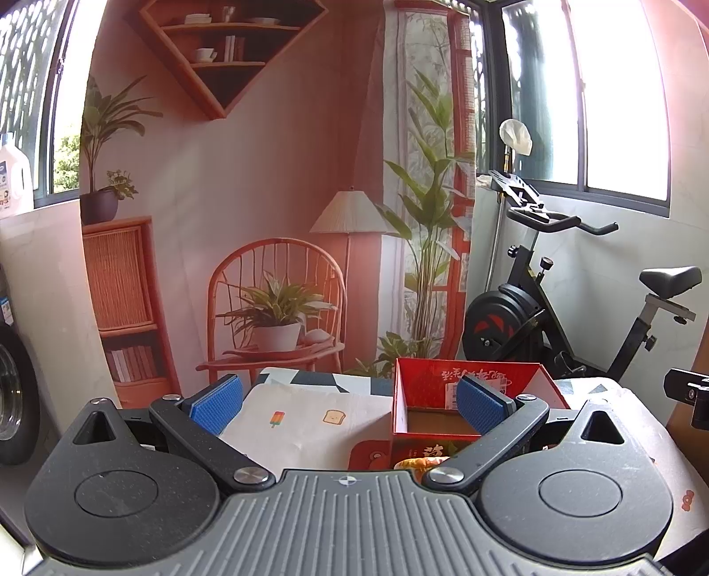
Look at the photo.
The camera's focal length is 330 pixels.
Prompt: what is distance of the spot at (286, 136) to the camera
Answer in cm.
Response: Estimated at 79.5 cm.

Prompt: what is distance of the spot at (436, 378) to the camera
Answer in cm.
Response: Estimated at 62.8 cm.

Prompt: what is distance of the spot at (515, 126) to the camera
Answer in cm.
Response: Estimated at 141.1 cm.

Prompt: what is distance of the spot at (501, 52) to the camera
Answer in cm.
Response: Estimated at 141.8 cm.

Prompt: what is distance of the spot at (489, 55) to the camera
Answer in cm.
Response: Estimated at 145.4 cm.

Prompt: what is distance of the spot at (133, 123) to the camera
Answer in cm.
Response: Estimated at 61.3 cm.

